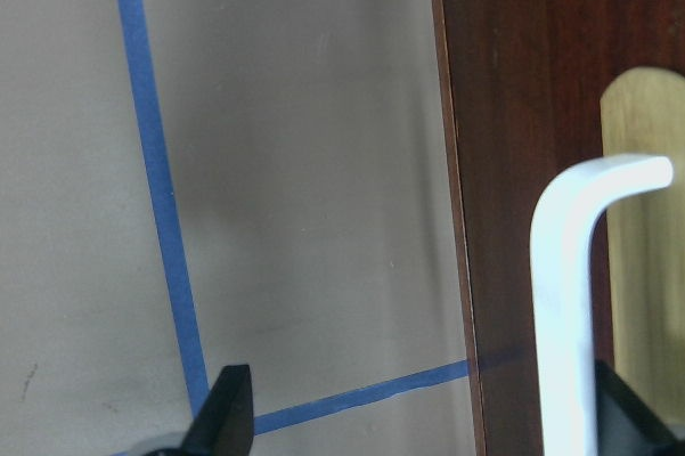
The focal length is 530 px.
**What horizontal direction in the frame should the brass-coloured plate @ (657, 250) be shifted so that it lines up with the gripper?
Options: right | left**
left

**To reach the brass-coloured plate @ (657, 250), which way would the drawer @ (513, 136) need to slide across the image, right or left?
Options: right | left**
right

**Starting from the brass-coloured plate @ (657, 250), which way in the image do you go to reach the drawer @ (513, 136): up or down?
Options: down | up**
up

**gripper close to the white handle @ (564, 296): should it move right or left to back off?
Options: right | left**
left

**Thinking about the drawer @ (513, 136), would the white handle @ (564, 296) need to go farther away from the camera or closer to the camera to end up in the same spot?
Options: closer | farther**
farther

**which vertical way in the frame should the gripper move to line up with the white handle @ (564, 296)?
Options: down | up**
up

